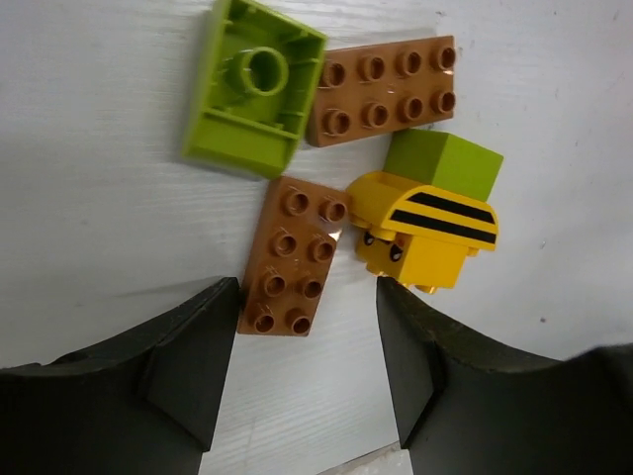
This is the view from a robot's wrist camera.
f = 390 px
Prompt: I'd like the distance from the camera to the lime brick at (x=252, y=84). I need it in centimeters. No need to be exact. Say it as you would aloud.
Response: twelve centimetres

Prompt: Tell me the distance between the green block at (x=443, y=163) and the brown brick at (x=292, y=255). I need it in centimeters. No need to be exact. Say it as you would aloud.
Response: six centimetres

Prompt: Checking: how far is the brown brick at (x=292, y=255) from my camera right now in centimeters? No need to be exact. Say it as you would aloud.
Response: fifteen centimetres

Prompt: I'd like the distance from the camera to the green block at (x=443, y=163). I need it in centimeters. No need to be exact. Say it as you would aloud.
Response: fourteen centimetres

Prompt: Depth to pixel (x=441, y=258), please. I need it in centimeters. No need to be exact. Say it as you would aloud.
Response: fifteen centimetres

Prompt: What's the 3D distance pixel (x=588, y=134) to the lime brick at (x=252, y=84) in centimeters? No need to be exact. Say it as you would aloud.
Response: twenty centimetres

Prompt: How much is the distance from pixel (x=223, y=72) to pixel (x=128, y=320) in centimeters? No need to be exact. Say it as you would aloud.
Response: nine centimetres

